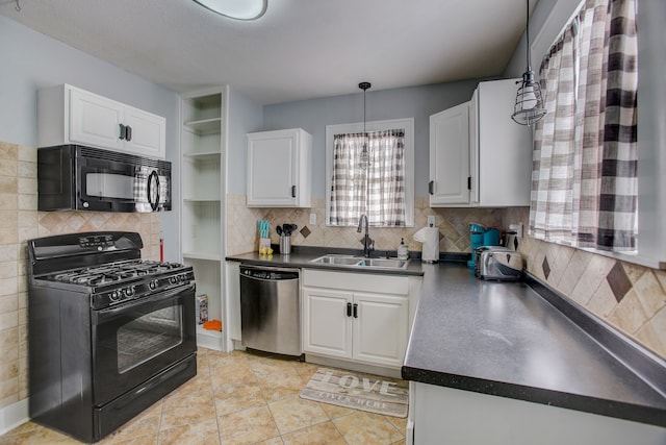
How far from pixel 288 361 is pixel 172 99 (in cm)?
275

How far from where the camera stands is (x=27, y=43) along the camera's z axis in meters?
1.99

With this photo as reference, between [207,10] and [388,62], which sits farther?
[388,62]

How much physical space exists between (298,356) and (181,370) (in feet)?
3.11

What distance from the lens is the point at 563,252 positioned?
1457 mm

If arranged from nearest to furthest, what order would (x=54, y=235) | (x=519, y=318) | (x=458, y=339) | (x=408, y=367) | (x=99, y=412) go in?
(x=408, y=367), (x=458, y=339), (x=519, y=318), (x=99, y=412), (x=54, y=235)

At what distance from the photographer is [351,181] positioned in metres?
3.17

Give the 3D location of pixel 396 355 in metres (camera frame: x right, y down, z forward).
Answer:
(0.50, 1.05, 2.44)

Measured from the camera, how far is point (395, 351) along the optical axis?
2439 millimetres

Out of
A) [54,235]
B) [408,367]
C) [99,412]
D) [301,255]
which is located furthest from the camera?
[301,255]

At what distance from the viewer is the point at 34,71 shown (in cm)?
203

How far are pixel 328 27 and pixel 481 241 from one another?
1950 mm

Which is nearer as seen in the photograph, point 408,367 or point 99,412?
point 408,367

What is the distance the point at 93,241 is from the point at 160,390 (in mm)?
1184

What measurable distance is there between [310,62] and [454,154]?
134 centimetres

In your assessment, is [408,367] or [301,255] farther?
[301,255]

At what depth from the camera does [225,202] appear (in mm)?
2959

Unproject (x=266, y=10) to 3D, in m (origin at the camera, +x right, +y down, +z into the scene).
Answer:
(-0.38, -1.22, 1.80)

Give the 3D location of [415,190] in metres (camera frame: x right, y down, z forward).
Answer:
(0.79, -0.31, 2.98)

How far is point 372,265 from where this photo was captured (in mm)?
2906

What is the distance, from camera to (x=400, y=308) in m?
2.41

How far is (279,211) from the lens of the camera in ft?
11.3

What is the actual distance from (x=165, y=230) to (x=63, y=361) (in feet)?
4.52
